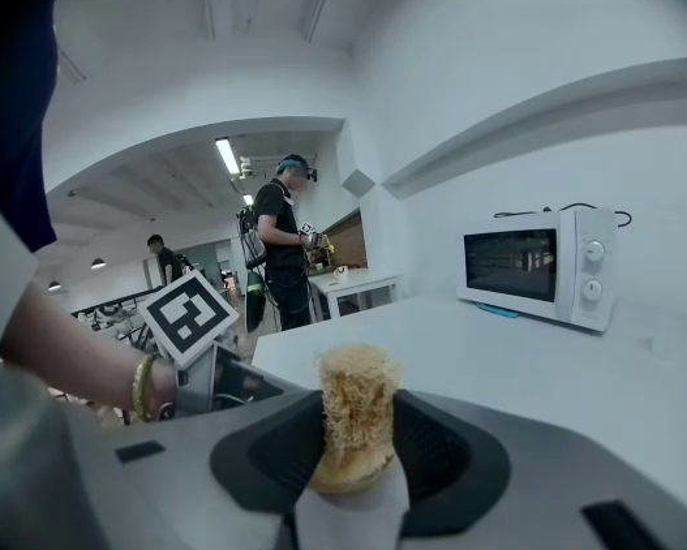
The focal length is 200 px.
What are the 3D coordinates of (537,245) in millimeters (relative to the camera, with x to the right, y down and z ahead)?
(427, -77, 323)

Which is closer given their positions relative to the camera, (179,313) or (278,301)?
(179,313)

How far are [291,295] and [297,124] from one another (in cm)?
145.3

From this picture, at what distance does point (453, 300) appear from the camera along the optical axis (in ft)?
2.002

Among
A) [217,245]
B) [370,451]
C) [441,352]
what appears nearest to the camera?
[370,451]

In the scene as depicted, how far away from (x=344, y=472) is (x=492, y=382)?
0.849 ft

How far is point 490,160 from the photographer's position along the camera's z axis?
0.765 metres

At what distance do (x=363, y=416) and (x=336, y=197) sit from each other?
2.995 meters

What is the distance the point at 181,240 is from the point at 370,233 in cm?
546.2

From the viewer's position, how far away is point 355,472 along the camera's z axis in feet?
0.280

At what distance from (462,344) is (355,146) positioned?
5.367 ft

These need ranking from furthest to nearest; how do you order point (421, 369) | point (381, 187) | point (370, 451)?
1. point (381, 187)
2. point (421, 369)
3. point (370, 451)

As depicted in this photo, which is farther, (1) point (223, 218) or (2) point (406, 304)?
(1) point (223, 218)

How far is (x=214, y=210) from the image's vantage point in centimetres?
484.5

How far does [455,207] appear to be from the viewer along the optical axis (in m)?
1.045

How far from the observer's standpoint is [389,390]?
3.70 inches

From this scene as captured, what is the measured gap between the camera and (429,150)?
971 millimetres

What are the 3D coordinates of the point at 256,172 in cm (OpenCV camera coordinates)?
(-175.8, -206.5, 364.2)

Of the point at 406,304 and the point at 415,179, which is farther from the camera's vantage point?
the point at 415,179

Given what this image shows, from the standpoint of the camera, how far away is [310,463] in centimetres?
7.9

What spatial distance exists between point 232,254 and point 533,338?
5.606 metres

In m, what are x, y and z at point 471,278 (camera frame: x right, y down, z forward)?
(0.381, 0.004, 0.522)

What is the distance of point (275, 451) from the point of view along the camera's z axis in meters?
0.059
